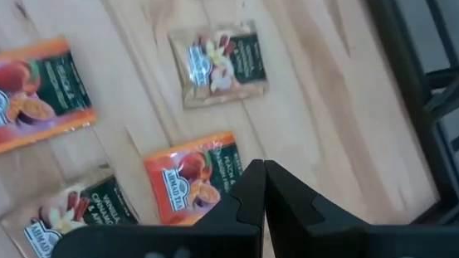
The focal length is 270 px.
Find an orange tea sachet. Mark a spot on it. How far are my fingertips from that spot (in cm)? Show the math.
Where the fingertips would meet: pixel (263, 167), depth ≈ 10.9 cm
Orange tea sachet: pixel (195, 170), depth ≈ 22.1 cm
Forward = object depth - fingertip depth = 22.1 - 10.9 = 11.2 cm
Right of the fingertips ≈ -4.5 cm
Down from the fingertips ≈ 2.1 cm
Distance = √(forward² + right² + down²) = √(11.2² + (-4.5)² + 2.1²) = 12.3 cm
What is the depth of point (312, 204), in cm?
6.8
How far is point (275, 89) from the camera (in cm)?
24.6
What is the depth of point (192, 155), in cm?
22.1
